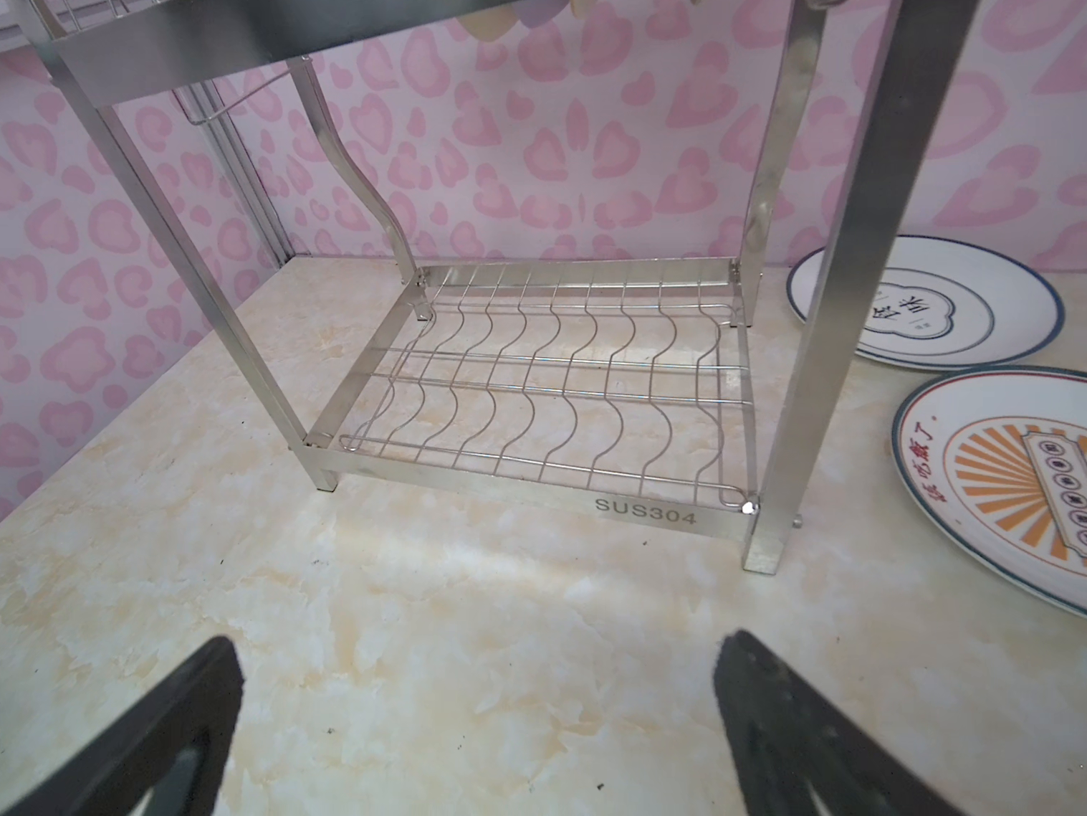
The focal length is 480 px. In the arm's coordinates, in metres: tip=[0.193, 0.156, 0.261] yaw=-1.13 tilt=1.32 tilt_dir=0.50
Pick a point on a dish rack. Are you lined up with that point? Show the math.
Dish rack: at (547, 381)
Where the gripper would land if it went straight down: below the picture
Gap right in the picture ≈ 0.026 m
Gap up in the picture ≈ 0.353 m
Picture right, in the arm's axes = (cos(yaw), sin(yaw)) = (cos(-1.13), sin(-1.13)) = (0.427, -0.904)
Picture up, in the arm's axes = (-sin(yaw), cos(yaw)) = (0.904, 0.427)
Move = gap right × picture right + gap up × picture up = 0.026 × (0.427, -0.904) + 0.353 × (0.904, 0.427) = (0.330, 0.127) m
Target = tip + move = (0.193, 0.156) + (0.330, 0.127) = (0.523, 0.283) m
Length of the move = √(0.330² + 0.127²) = 0.354 m
Lined up (within 0.02 m)? 0.354 ≥ 0.02, so no
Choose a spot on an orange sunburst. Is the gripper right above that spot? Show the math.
Orange sunburst: at (991, 473)
Where the gripper would land if it went straight down: below the picture
Gap right in the picture ≈ 0.323 m
Gap up in the picture ≈ 0.177 m
Picture right, in the arm's axes = (cos(yaw), sin(yaw)) = (cos(-1.13), sin(-1.13)) = (0.427, -0.904)
Picture up, in the arm's axes = (-sin(yaw), cos(yaw)) = (0.904, 0.427)
Move = gap right × picture right + gap up × picture up = 0.323 × (0.427, -0.904) + 0.177 × (0.904, 0.427) = (0.298, -0.216) m
Target = tip + move = (0.193, 0.156) + (0.298, -0.216) = (0.491, -0.060) m
Length of the move = √(0.298² + (-0.216)²) = 0.368 m
Lined up (within 0.02 m)? 0.368 ≥ 0.02, so no
